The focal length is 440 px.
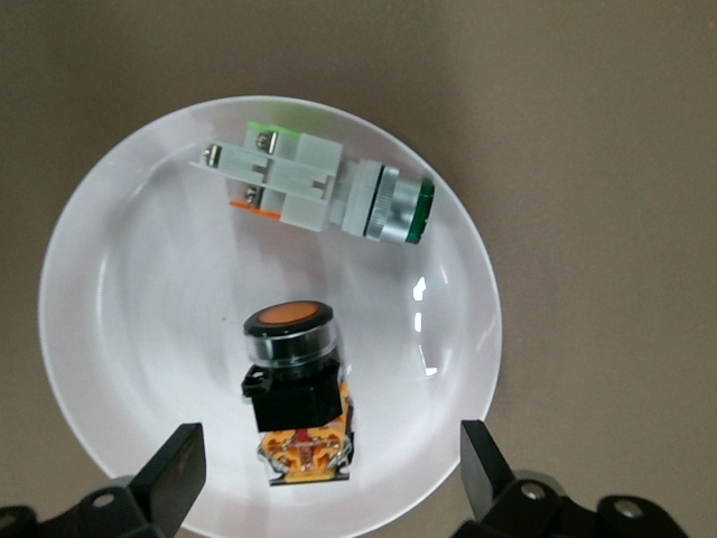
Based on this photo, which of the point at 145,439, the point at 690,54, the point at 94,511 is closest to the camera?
the point at 94,511

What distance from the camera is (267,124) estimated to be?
0.158 m

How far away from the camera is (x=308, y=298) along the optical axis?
186 mm

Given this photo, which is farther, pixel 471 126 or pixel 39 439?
pixel 39 439

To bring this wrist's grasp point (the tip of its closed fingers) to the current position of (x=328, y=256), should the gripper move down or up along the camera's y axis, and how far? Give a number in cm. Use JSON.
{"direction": "up", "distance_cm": 6.6}

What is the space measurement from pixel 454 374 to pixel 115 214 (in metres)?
0.156

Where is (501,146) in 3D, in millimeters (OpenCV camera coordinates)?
(56, -50, 173)

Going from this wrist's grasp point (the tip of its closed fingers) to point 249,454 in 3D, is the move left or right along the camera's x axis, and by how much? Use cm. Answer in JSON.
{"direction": "left", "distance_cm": 4.0}

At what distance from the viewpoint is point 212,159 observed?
5.60 inches

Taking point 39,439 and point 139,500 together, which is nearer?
point 139,500

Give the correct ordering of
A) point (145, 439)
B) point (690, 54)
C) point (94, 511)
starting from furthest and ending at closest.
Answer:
point (145, 439) → point (690, 54) → point (94, 511)

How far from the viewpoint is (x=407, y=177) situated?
0.150m

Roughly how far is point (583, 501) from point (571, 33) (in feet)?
0.660

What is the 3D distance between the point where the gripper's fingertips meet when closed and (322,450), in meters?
0.012

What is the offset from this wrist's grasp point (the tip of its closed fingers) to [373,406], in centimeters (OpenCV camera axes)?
(1.6, 0.0, 2.8)

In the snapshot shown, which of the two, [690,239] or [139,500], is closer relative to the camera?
[139,500]

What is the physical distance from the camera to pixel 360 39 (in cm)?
16.9

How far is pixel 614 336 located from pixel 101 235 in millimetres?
220

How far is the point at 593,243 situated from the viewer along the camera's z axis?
0.583 ft

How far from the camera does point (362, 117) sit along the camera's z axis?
0.174 m

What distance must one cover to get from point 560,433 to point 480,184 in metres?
0.116

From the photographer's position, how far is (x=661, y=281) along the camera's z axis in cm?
17.9

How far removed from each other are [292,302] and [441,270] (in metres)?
0.064

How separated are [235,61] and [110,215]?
0.081 metres

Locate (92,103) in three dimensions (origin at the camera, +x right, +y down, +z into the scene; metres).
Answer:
(-0.111, -0.069, 0.177)

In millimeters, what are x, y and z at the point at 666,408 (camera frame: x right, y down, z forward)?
(133, 60, 188)

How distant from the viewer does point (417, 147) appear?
0.175m
